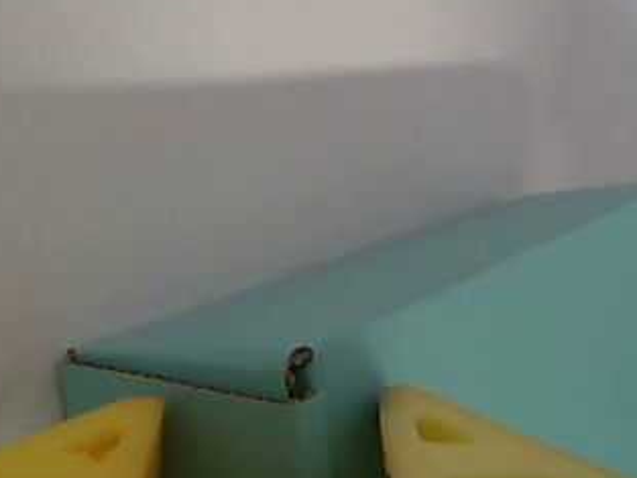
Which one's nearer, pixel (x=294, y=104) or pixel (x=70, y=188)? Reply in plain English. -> pixel (x=70, y=188)
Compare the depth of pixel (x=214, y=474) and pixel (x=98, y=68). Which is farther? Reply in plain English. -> My answer is pixel (x=98, y=68).
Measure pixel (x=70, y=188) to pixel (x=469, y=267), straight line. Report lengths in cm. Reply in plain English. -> It comes to 6.0 centimetres.
